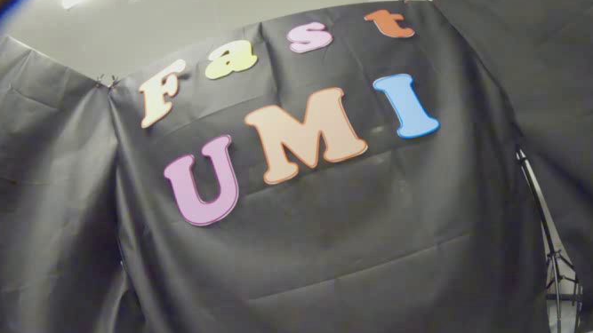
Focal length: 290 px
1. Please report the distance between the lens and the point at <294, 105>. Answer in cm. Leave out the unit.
107.4
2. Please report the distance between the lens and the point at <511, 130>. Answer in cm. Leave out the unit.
94.3
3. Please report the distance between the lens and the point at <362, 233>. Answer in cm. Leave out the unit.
86.9
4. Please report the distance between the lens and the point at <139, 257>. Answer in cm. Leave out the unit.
91.3
